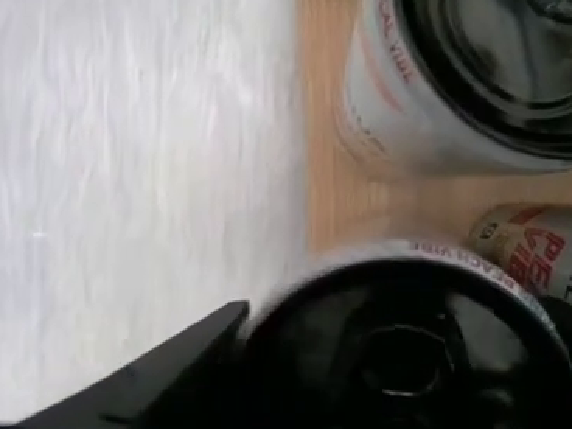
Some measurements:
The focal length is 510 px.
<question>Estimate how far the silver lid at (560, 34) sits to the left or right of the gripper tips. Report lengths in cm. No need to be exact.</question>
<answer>right by 2 centimeters</answer>
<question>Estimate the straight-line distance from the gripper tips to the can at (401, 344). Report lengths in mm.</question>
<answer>34 millimeters</answer>
